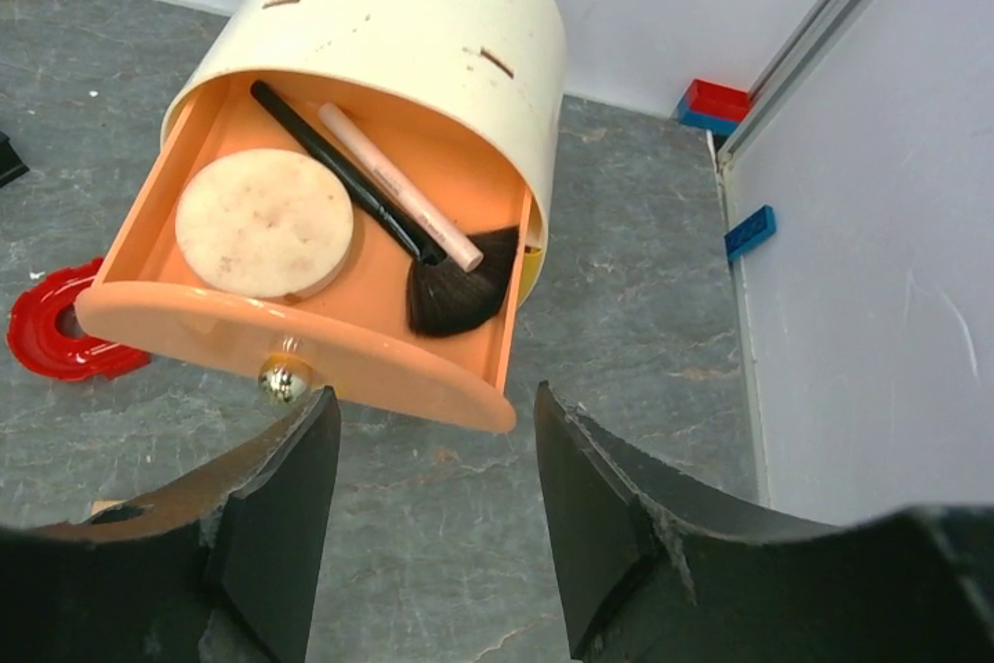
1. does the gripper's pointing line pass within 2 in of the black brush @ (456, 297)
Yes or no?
No.
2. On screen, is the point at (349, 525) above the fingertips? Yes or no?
No.
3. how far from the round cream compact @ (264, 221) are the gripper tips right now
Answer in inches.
7.6 in.
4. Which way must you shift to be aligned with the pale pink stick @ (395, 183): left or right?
Left.
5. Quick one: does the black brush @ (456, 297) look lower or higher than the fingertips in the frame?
Higher.
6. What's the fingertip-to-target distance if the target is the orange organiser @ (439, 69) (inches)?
7.7 in.
